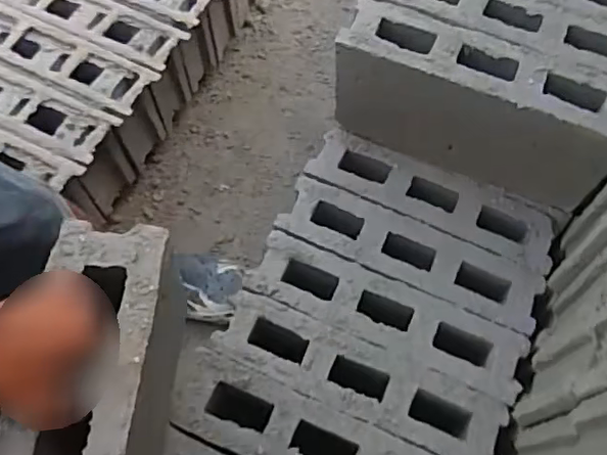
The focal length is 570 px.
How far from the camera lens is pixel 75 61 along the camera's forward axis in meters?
0.945

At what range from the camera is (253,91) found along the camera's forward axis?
1252 millimetres

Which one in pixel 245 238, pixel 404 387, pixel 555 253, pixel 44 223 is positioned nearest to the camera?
pixel 44 223

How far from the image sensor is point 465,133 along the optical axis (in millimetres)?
799

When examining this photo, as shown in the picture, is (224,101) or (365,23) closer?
(365,23)

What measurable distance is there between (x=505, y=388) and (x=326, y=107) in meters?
0.731

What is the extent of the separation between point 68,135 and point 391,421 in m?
0.627

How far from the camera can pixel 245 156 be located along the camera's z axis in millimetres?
1173

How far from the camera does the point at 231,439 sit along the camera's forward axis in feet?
2.364

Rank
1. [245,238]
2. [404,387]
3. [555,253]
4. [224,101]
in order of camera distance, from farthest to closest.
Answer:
[224,101] → [245,238] → [555,253] → [404,387]

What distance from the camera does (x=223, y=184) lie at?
114.6cm

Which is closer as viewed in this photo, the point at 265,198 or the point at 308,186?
the point at 308,186

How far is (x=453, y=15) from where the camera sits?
0.771 m

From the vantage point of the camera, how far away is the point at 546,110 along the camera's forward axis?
2.263ft

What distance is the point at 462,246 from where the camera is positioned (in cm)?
84.7

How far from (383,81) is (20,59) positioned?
603mm

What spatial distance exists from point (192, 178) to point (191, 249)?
0.512 ft

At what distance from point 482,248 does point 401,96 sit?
261 millimetres

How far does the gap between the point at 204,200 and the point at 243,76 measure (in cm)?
32.3

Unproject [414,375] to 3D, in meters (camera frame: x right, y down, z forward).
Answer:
(0.149, 0.197, 0.763)

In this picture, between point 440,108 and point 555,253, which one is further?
point 555,253

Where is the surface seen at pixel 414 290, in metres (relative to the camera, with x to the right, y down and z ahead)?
(0.160, 0.091, 0.818)

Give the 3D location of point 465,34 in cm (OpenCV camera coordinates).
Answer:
(22.2, -26.5, 75.7)
